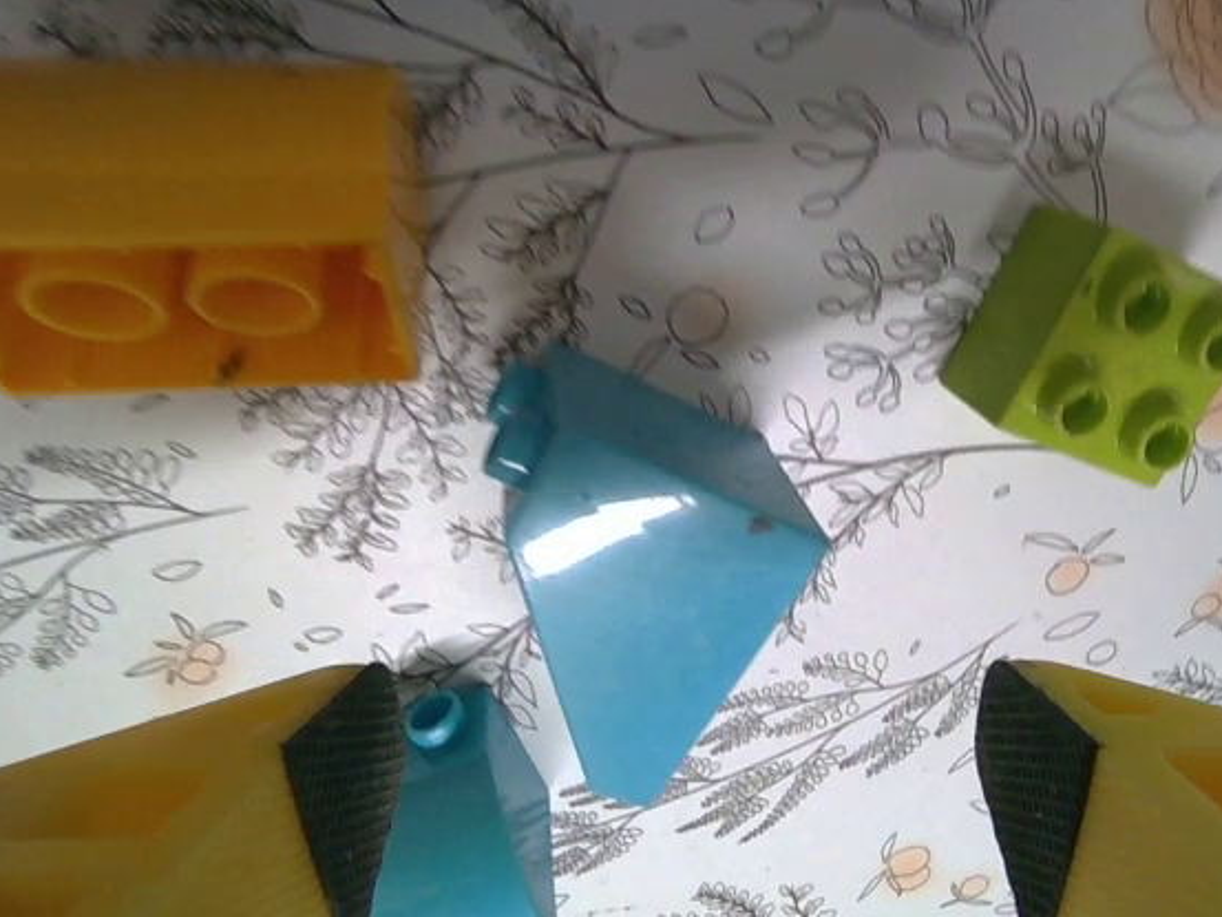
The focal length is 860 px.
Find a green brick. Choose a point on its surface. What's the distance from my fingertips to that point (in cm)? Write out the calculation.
Where the fingertips would meet: pixel (689, 703), depth ≈ 9.4 cm
Green brick: pixel (1103, 348), depth ≈ 12.0 cm
Ahead = object depth - fingertip depth = 12.0 - 9.4 = 2.6 cm
Right of the fingertips ≈ 5.9 cm
Down from the fingertips ≈ -4.0 cm
Straight-line distance = √(ahead² + right² + down²) = √(2.6² + 5.9² + (-4.0)²) = 7.6 cm
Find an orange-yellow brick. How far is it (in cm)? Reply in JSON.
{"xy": [180, 222], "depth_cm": 7.8}
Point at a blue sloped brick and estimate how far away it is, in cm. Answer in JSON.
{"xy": [655, 619], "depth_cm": 10.8}
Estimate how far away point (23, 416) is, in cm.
11.6
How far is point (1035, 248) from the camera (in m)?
0.127
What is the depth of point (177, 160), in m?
0.082
